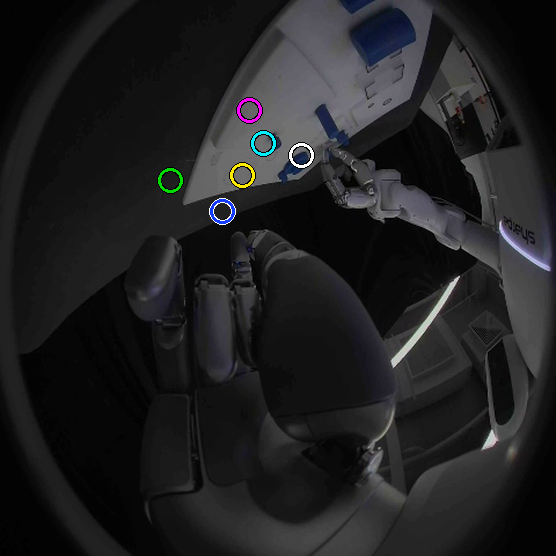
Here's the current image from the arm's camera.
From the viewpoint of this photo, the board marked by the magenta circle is 111 mm away.
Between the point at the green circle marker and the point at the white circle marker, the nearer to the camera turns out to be the point at the green circle marker.
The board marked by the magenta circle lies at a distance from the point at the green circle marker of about 117 mm.
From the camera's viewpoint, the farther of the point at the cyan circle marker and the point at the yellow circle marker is the point at the yellow circle marker.
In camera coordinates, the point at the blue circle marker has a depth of 367 mm.
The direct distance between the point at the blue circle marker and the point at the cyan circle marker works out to 224 mm.
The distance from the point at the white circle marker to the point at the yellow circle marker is 140 mm.
